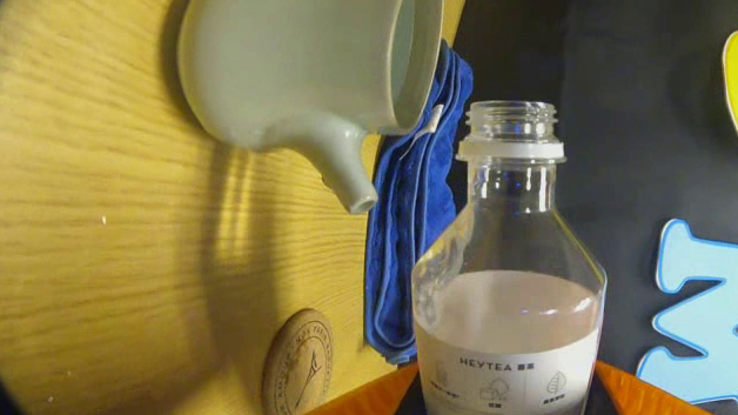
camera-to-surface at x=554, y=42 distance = 45cm.
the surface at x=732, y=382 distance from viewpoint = 32cm.
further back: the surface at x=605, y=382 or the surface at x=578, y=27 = The surface at x=578, y=27.
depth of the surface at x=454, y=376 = 10cm.
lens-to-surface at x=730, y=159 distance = 36cm.
